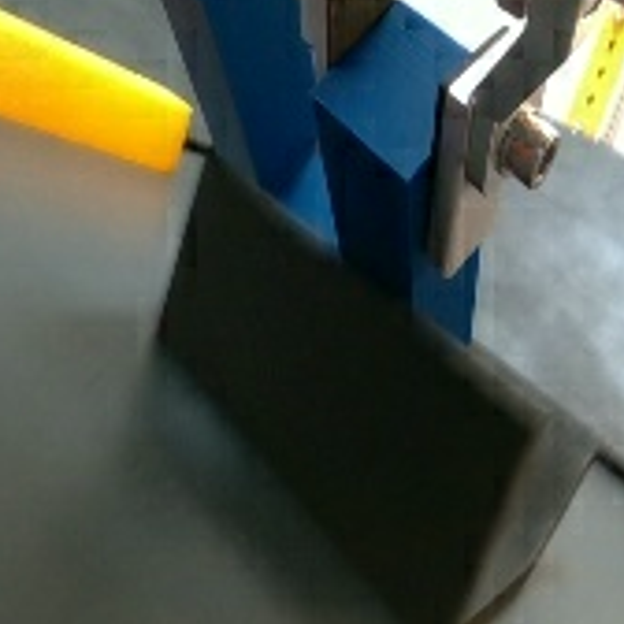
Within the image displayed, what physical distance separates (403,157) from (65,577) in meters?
0.09

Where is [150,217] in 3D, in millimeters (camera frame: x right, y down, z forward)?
(-82, -36, 304)

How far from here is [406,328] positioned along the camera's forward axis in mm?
136

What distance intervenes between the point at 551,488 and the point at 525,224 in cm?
26.4

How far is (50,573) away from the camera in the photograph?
105 millimetres

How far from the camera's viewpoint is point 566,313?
0.37 meters

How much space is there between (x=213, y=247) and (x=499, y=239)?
0.940 feet

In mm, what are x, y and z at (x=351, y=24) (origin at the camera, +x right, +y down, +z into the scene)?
(9, -49, 130)

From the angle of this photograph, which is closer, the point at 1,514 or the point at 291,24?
the point at 1,514

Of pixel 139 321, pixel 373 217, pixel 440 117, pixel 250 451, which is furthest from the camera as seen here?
pixel 139 321

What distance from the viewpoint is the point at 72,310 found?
0.19m

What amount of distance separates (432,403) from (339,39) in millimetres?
65

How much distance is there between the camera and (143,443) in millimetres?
147

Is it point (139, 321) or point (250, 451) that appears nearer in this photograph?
point (250, 451)

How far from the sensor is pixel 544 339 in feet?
1.18

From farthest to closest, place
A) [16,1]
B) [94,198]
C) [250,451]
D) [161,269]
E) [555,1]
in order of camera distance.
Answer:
[16,1] → [94,198] → [161,269] → [250,451] → [555,1]

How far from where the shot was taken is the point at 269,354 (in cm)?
16.4

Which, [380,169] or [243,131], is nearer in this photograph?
[380,169]

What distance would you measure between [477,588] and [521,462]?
1.02 inches

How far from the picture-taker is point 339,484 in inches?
5.78

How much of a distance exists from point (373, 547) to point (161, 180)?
0.29m

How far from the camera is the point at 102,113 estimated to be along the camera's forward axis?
35.8 centimetres

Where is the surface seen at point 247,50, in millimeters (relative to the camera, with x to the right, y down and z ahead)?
(-18, -56, 167)
